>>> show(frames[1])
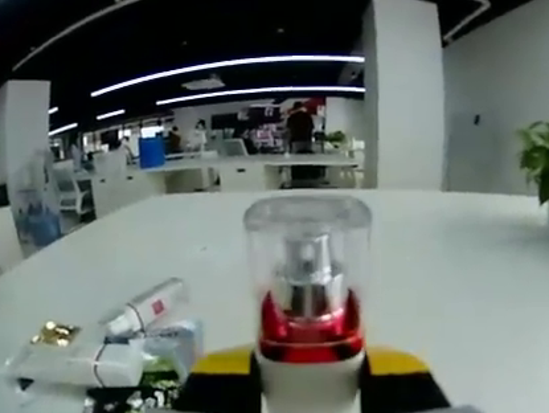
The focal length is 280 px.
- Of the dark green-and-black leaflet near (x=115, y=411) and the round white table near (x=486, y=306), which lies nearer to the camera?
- The dark green-and-black leaflet
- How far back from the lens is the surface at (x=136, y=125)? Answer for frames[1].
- 212.0 inches
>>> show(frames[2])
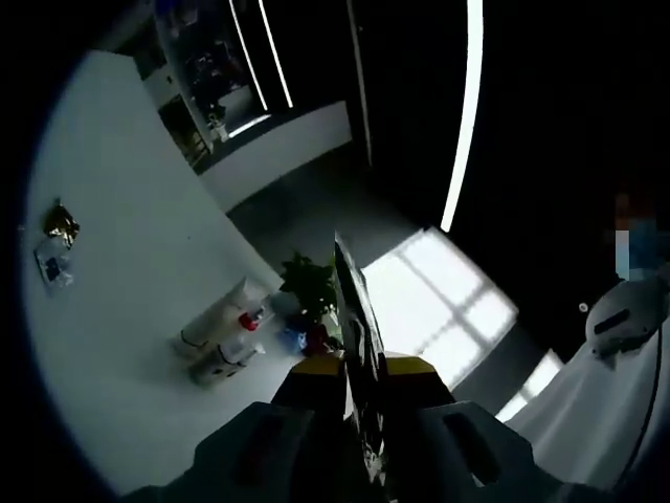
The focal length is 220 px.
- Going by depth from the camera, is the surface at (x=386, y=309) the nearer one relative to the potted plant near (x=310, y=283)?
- No
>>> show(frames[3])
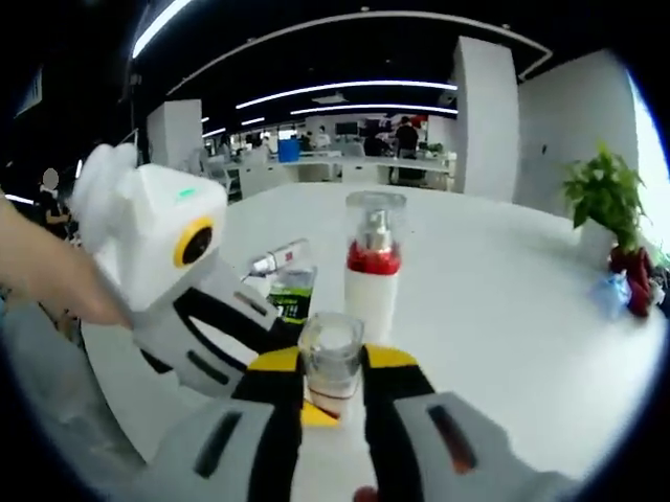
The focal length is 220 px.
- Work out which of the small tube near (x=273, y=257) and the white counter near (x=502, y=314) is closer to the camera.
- The white counter
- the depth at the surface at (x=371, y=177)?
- 89.2 inches
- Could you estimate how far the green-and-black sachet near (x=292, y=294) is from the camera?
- 12.1 inches
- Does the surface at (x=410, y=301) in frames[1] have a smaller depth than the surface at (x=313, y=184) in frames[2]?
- Yes
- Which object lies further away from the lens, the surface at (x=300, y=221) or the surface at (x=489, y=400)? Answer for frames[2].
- The surface at (x=300, y=221)
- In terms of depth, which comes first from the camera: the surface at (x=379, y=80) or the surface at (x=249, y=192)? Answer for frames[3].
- The surface at (x=249, y=192)
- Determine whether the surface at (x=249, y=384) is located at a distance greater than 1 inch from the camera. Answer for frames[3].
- Yes
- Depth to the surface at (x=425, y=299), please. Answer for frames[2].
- 92.7 inches
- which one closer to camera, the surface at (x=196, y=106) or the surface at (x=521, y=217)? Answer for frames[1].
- The surface at (x=521, y=217)
